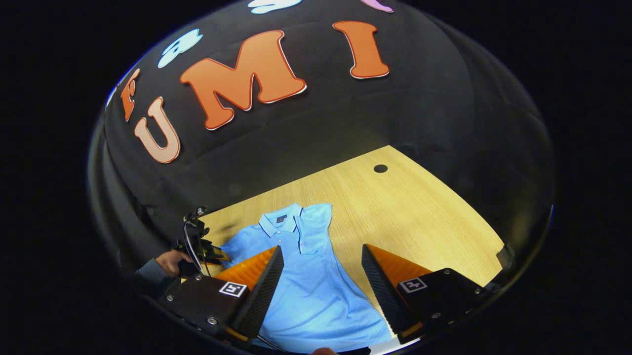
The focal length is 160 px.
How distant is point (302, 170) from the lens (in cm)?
62.7

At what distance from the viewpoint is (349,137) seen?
1.840ft

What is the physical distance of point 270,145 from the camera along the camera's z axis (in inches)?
20.21

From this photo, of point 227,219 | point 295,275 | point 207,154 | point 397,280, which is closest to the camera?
point 397,280

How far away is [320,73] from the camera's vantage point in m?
0.37

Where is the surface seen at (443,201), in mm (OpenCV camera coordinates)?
(371, 67, 354)

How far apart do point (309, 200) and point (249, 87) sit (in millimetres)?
467

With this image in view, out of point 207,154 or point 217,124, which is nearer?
point 217,124

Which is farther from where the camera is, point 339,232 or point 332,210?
point 332,210

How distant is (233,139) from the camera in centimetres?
46.1

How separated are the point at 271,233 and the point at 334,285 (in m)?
0.27

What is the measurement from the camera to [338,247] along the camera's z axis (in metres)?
0.37

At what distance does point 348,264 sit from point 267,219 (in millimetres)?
326

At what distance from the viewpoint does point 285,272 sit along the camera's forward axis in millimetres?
341

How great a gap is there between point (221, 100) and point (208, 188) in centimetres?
41.9

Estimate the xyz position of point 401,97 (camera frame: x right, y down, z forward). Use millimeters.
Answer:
(316, -356, 454)

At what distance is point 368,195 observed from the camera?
482mm

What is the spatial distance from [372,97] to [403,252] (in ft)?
1.76

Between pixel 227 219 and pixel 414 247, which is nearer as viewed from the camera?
pixel 414 247

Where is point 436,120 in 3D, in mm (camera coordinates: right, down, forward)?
(543, -317, 514)

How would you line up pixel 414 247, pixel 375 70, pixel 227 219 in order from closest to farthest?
pixel 414 247
pixel 375 70
pixel 227 219

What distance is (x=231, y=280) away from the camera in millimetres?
77

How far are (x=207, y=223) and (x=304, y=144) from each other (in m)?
0.63
